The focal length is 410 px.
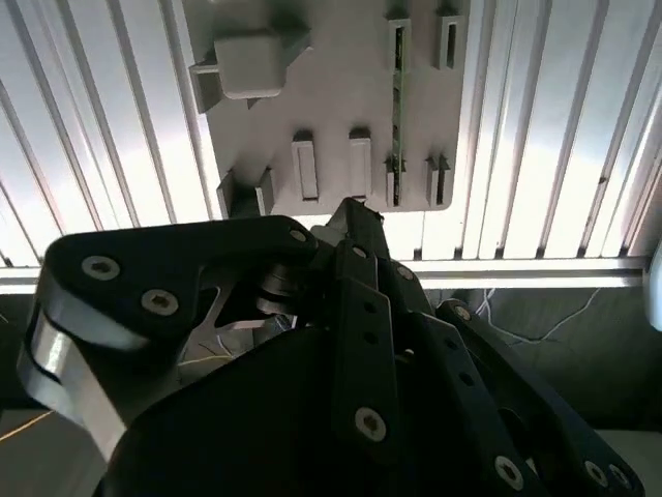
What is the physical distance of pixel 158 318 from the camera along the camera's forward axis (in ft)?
0.235

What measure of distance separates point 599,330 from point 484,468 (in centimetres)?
176.6

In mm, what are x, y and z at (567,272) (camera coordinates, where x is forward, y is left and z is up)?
(412, -241, -28)

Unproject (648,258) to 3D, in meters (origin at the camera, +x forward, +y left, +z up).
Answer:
(0.397, -0.312, -0.013)

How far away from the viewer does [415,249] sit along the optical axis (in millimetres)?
411

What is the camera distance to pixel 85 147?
1.204 feet

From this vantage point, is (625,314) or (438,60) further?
(625,314)

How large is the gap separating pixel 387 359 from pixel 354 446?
0.024 m

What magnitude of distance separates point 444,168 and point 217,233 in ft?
0.892

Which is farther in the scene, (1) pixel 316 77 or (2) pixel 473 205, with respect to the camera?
(2) pixel 473 205

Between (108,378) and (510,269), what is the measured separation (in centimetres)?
41.0

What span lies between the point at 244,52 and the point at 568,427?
0.184 meters

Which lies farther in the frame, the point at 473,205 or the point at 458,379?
the point at 473,205

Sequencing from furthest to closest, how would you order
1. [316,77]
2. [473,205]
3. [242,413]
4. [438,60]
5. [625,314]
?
[625,314], [473,205], [316,77], [438,60], [242,413]

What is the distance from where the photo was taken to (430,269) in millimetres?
419

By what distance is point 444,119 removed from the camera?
13.09 inches

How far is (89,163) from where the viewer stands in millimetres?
375

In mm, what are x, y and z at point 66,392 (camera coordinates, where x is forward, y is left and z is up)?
(80, 52, -29)

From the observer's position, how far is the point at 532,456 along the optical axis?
92 mm

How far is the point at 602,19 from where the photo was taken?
0.294m

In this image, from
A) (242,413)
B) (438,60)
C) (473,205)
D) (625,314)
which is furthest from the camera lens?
(625,314)

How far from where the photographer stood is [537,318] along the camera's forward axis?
153.2 centimetres

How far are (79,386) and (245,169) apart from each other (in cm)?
30.6
